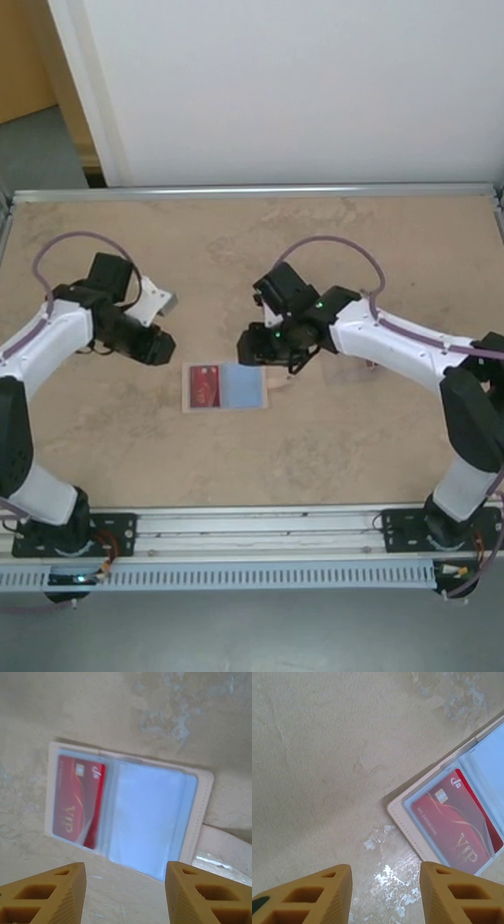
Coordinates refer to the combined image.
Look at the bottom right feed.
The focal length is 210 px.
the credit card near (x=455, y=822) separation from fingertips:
0.100 metres
